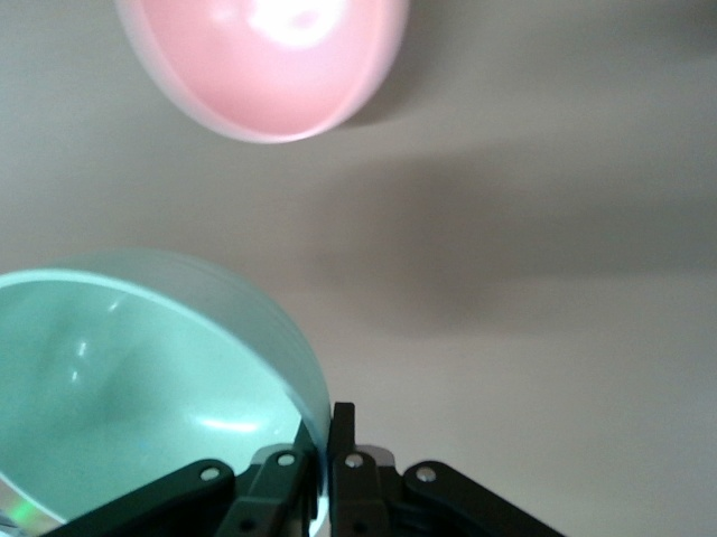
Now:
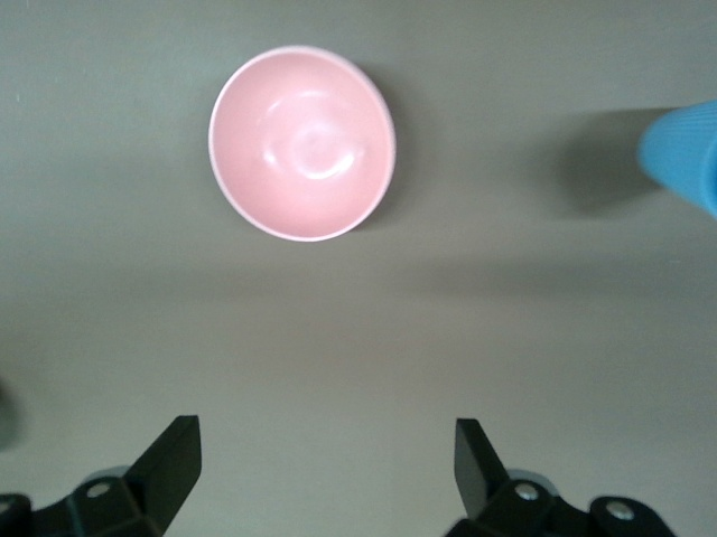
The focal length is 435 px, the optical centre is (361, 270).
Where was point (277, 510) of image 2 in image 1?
hidden
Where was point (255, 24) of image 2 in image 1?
out of view
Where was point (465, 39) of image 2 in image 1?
out of view
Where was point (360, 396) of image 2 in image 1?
[413, 344]
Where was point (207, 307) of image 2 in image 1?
[213, 245]
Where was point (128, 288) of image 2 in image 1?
[124, 230]
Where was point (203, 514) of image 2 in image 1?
hidden
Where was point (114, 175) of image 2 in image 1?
[68, 86]
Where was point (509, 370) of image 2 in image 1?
[622, 304]
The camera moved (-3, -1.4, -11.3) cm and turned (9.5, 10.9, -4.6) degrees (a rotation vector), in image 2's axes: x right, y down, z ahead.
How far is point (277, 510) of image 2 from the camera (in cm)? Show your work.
Match in image 1: hidden, so can't triangulate
Depth ~ 52.5 cm
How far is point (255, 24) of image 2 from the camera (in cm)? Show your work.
Match in image 1: out of view, so can't triangulate
Depth ~ 33.6 cm
